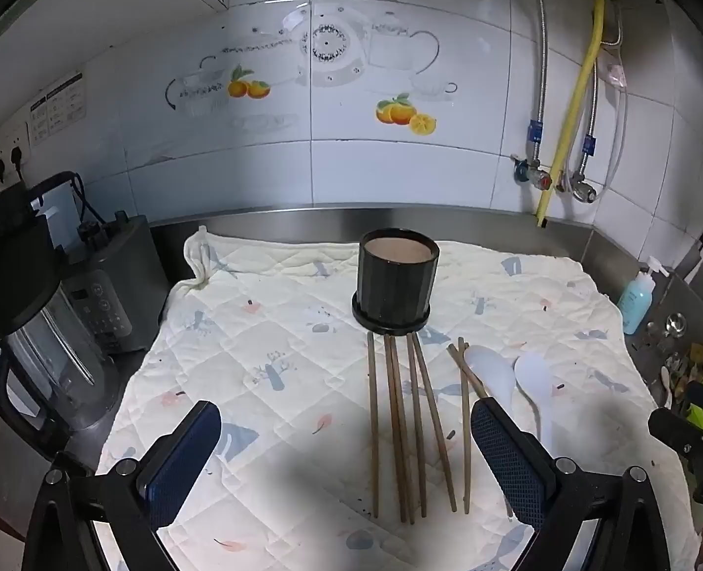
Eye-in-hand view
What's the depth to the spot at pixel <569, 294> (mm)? 483 mm
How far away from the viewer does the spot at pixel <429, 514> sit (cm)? 20.7 cm
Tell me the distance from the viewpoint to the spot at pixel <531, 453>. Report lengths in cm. 6.6 cm
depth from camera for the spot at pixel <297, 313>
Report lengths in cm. 43.2 cm
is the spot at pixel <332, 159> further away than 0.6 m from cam no
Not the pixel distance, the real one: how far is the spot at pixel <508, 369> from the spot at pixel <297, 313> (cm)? 30.3 cm
